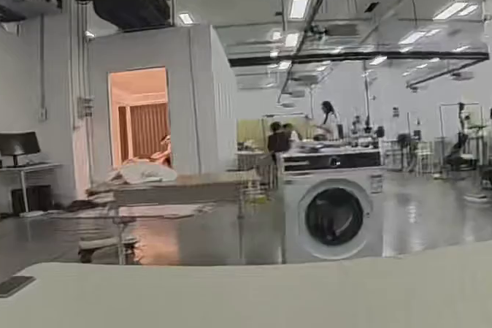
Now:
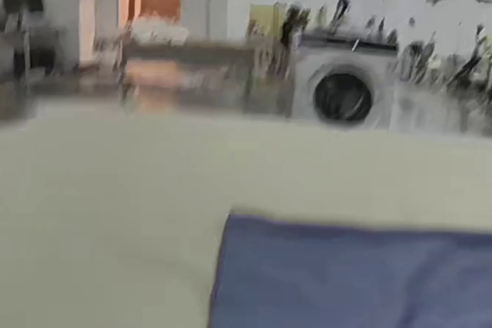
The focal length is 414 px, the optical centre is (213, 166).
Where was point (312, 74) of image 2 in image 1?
[301, 197]
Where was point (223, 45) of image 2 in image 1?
[211, 180]
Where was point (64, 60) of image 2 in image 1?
[61, 195]
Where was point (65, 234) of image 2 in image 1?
out of view
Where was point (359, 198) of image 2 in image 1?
out of view
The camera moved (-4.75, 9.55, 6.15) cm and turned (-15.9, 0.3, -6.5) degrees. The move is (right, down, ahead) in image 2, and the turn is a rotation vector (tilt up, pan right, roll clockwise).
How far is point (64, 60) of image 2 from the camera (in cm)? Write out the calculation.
Match in image 1: (61, 195)
Lens distortion: too large to triangulate
Depth by eye ≈ 652.0 cm
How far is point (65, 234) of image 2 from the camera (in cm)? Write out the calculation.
Match in image 1: out of view, so can't triangulate
Depth by eye ≈ 48.7 cm
